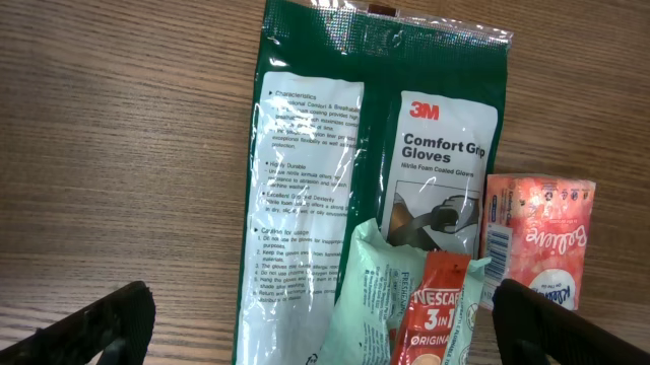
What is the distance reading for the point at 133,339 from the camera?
0.084 metres

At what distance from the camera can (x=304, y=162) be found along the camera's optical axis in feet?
0.542

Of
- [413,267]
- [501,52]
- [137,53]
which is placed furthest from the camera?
[501,52]

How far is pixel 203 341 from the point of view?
17.8cm

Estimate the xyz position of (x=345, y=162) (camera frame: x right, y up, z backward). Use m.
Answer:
(0.010, 0.011, -0.168)

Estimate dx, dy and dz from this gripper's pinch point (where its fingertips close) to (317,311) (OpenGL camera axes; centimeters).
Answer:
(-0.3, -3.3, -7.7)

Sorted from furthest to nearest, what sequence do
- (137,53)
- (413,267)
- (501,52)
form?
1. (501,52)
2. (137,53)
3. (413,267)

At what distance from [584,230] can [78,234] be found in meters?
0.264

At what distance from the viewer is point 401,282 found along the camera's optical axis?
0.136 metres

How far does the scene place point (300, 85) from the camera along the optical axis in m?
0.164

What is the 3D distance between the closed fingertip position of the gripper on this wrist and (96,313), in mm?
55

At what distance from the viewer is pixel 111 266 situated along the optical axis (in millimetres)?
169

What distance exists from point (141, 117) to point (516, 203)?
19.4 centimetres

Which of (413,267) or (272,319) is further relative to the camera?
(272,319)

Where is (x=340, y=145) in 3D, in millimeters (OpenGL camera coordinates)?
(8, 19, -167)

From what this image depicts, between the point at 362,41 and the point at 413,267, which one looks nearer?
the point at 413,267

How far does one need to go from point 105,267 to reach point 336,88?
5.92 inches

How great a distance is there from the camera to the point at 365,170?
6.70 inches

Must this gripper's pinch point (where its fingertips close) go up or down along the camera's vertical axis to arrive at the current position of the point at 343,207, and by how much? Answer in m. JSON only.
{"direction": "up", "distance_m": 0.022}

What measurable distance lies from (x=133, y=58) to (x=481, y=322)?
24.6 centimetres

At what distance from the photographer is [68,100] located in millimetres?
162

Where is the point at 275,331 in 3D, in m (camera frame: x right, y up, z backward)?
(-0.025, -0.075, -0.167)

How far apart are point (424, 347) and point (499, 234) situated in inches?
2.94

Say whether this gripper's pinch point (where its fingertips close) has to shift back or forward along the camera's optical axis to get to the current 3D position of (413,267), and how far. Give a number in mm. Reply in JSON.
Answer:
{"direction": "forward", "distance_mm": 42}

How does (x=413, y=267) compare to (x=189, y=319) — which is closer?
(x=413, y=267)

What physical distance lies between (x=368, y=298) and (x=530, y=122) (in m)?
0.145

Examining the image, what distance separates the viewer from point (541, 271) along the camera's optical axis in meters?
0.169
